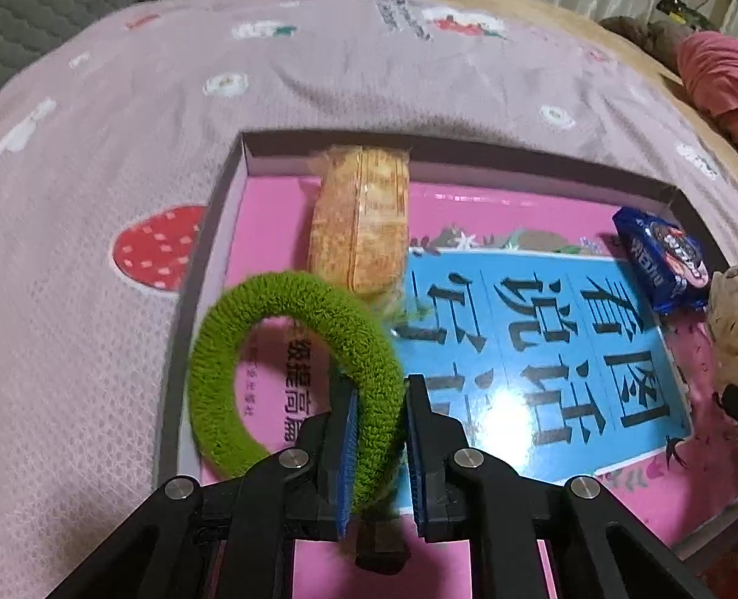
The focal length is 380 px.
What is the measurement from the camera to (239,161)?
0.172m

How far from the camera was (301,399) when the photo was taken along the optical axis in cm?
13.3

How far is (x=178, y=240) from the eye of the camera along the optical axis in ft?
0.549

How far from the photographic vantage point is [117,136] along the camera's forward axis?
0.203 m

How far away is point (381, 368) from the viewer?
0.113 m

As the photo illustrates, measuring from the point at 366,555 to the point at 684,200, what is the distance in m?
0.297

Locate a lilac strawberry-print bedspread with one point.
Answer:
(55, 212)

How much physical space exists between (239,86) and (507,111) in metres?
0.207

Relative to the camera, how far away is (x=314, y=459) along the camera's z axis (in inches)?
3.23

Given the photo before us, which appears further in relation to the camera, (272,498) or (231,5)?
(231,5)

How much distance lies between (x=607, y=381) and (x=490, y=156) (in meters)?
0.136

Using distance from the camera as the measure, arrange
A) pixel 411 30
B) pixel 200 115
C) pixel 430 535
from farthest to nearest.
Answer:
pixel 411 30, pixel 200 115, pixel 430 535

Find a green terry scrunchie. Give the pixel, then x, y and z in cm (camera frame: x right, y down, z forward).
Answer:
[219,352], at (-4.8, 1.7, 11.5)

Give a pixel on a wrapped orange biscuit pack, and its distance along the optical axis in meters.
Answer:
[359, 231], 0.145 meters

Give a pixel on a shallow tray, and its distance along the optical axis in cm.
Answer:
[671, 194], 20.7 cm

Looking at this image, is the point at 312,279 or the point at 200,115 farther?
the point at 200,115

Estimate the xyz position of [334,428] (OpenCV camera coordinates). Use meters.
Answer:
(-0.009, 0.033, 0.093)

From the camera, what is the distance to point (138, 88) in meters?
0.237

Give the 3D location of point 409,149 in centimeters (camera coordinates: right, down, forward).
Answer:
(2.1, -8.0, 18.9)

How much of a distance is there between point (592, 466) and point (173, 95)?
0.347 metres

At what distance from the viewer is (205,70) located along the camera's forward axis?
25.3cm
